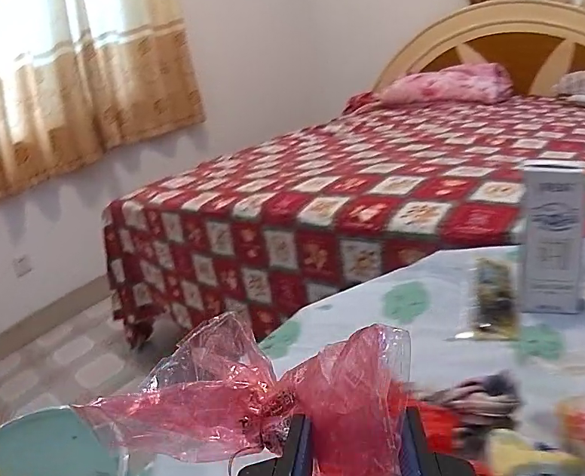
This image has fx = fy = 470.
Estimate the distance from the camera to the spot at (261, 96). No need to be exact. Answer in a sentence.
The depth is 3.0 meters.
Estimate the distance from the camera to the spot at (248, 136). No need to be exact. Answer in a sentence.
The depth is 2.9 meters.
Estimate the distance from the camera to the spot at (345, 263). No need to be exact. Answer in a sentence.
The depth is 0.8 meters.
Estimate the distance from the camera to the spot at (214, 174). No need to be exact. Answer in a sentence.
The depth is 1.4 meters.
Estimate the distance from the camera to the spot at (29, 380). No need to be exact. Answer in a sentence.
The depth is 1.7 meters.
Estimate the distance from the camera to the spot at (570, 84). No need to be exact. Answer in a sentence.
The depth is 1.8 meters.
